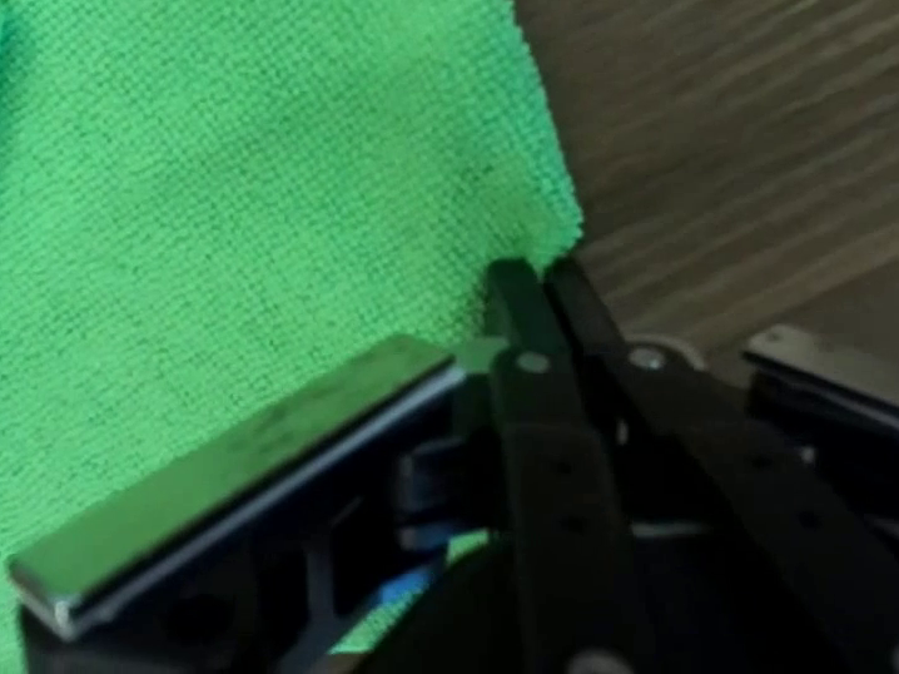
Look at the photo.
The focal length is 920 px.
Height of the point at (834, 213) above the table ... 0.0 inches
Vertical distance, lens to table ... 7.0 inches
